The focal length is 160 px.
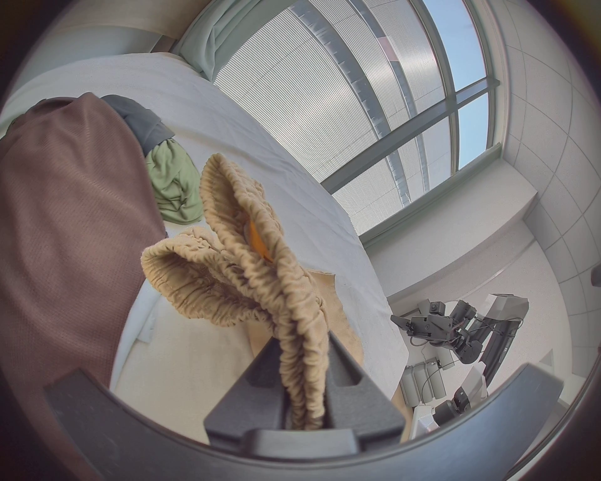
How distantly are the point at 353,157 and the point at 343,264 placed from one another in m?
1.158

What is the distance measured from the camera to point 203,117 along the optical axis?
1.172 feet

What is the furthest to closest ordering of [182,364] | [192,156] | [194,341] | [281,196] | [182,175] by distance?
[281,196], [192,156], [182,175], [194,341], [182,364]

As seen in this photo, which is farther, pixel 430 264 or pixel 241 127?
pixel 430 264

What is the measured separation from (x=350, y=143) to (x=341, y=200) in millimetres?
591

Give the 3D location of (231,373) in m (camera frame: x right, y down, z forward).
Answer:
(-0.080, 0.153, 0.145)

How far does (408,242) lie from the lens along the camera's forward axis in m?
1.861

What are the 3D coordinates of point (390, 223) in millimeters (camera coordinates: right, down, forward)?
(1158, -226, 1917)

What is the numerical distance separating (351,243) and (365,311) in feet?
1.729

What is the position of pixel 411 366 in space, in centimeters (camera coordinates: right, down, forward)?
(158.7, 180.3, 165.4)

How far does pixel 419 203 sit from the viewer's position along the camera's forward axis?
172.7 centimetres

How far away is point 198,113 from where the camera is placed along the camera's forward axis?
34.6 centimetres

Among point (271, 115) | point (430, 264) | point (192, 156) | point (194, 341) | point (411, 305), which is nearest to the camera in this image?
point (194, 341)

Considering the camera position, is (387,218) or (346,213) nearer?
(346,213)

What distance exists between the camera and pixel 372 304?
70.4 centimetres

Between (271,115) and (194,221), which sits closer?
(194,221)

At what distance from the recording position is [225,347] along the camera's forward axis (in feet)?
0.527

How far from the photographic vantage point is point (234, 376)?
5.72 inches

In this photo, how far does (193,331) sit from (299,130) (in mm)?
1299

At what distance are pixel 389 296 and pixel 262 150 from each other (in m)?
2.075

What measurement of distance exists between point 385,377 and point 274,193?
738 millimetres

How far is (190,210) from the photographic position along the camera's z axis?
198 millimetres

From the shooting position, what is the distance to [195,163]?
0.871 feet
